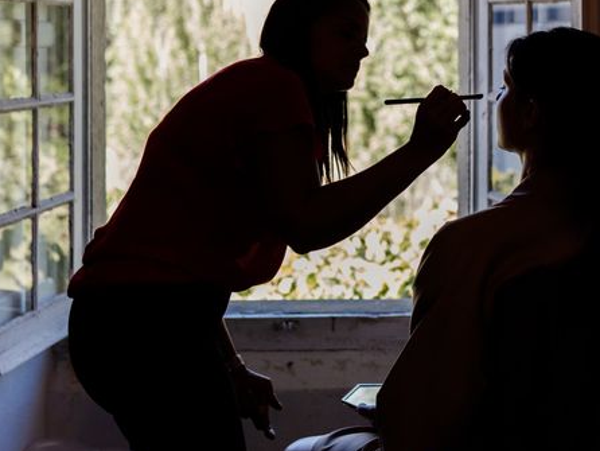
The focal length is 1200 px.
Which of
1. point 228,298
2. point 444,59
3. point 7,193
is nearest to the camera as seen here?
point 228,298

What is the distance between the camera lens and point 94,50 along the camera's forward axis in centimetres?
324

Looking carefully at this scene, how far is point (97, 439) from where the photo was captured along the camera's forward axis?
318cm

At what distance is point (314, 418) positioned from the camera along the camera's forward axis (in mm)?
3167

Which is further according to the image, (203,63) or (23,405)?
(203,63)

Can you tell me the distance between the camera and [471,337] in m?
1.79

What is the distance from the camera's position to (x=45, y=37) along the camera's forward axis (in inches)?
119

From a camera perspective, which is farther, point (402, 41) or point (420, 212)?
point (402, 41)

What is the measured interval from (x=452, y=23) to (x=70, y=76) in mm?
2499

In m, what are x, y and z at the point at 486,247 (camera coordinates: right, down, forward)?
(0.28, 0.03, 1.79)

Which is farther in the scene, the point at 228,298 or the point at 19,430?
the point at 19,430

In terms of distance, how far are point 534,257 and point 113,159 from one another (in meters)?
3.81

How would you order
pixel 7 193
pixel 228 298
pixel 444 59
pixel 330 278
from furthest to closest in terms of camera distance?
1. pixel 444 59
2. pixel 330 278
3. pixel 7 193
4. pixel 228 298

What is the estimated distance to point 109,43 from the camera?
5295 mm

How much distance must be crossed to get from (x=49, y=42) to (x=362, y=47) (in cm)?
122

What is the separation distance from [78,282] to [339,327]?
1324 mm

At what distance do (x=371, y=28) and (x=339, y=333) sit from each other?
2.45 meters

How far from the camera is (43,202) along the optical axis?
9.87 ft

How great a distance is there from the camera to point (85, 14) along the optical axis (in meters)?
3.18

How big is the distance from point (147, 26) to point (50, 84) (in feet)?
7.86

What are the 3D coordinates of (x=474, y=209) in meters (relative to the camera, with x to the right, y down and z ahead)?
(0.47, -0.04, 3.21)

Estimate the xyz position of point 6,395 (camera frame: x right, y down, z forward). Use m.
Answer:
(-0.69, 0.40, 2.85)

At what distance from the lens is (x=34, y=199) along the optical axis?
295 cm
